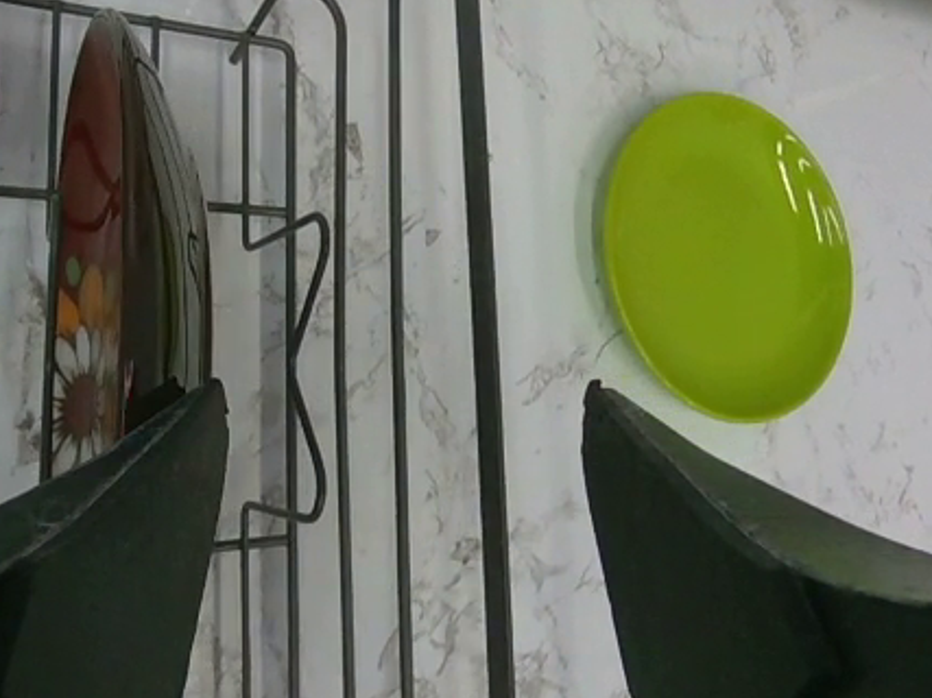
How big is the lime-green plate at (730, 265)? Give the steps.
Actual size ≈ 14.9 cm
Edge pixels: (729, 97), (729, 419)
Size in the image = 419 - 97 = 322 px
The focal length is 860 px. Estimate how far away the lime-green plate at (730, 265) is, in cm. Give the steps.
Distance from the camera = focal length × actual size / size in the image = 860 × 14.9 / 322 = 39.8 cm
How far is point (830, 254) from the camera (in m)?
0.414
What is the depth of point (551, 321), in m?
0.356
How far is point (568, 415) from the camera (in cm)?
35.4
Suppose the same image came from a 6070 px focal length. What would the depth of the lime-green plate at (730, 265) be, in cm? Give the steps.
Distance from the camera = focal length × actual size / size in the image = 6070 × 14.9 / 322 = 280.9 cm
